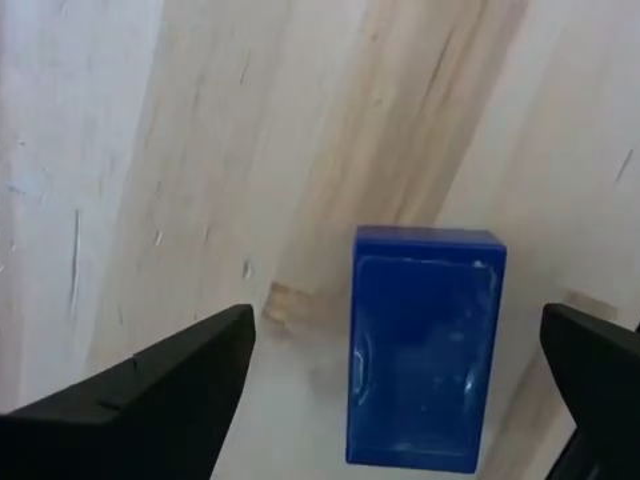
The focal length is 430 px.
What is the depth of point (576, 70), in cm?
10.1
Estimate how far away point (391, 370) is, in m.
0.10
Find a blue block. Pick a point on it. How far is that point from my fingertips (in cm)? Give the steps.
Where the fingertips would meet: pixel (401, 319), depth ≈ 11.0 cm
Blue block: pixel (427, 280), depth ≈ 9.4 cm
Ahead = object depth − fingertip depth = 9.4 − 11.0 = -1.6 cm
Right of the fingertips ≈ 0.4 cm
Down from the fingertips ≈ -1.1 cm
Distance = √(ahead² + right² + down²) = √((-1.6)² + 0.4² + (-1.1)²) = 2.0 cm
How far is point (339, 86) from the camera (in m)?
0.10
